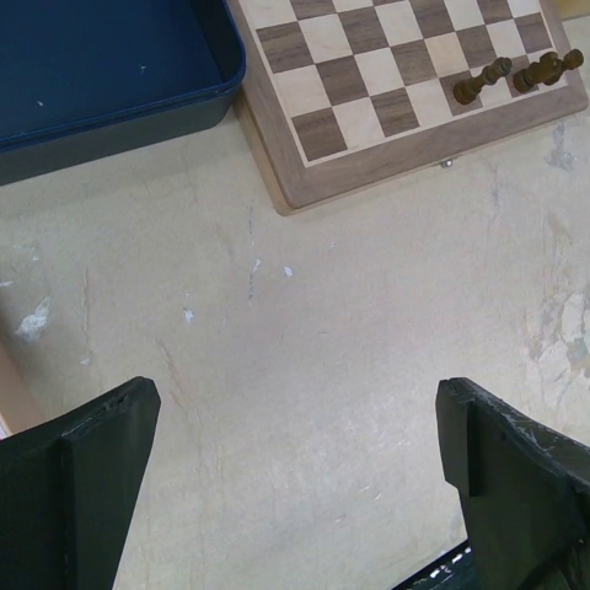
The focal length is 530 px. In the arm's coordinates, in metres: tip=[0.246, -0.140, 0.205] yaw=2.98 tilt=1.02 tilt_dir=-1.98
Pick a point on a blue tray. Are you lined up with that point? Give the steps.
Blue tray: pixel (3, 91)
Spot straight below the gripper: (199, 380)
Gap right in the image ≈ -0.118 m
Gap up in the image ≈ 0.161 m
Image right, in the arm's axes = (cos(yaw), sin(yaw)) = (cos(2.98), sin(2.98)) = (-0.987, 0.161)
Image up, in the arm's axes = (-sin(yaw), cos(yaw)) = (-0.161, -0.987)
Move = gap right × image right + gap up × image up = -0.118 × (-0.987, 0.161) + 0.161 × (-0.161, -0.987) = (0.091, -0.178) m
Goal = tip + move = (0.246, -0.140) + (0.091, -0.178) = (0.337, -0.318) m
Length of the move = √(0.091² + (-0.178)²) = 0.200 m
Lined up (within 0.02 m)? 0.200 ≥ 0.02, so no
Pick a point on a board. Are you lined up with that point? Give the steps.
Board: pixel (354, 117)
Spot straight below the gripper: (199, 380)
Gap right in the image ≈ 0.090 m
Gap up in the image ≈ 0.175 m
Image right, in the arm's axes = (cos(yaw), sin(yaw)) = (cos(2.98), sin(2.98)) = (-0.987, 0.161)
Image up, in the arm's axes = (-sin(yaw), cos(yaw)) = (-0.161, -0.987)
Move = gap right × image right + gap up × image up = 0.090 × (-0.987, 0.161) + 0.175 × (-0.161, -0.987) = (-0.117, -0.158) m
Goal = tip + move = (0.246, -0.140) + (-0.117, -0.158) = (0.129, -0.298) m
Length of the move = √((-0.117)² + (-0.158)²) = 0.197 m
Lined up (within 0.02 m)? 0.197 ≥ 0.02, so no
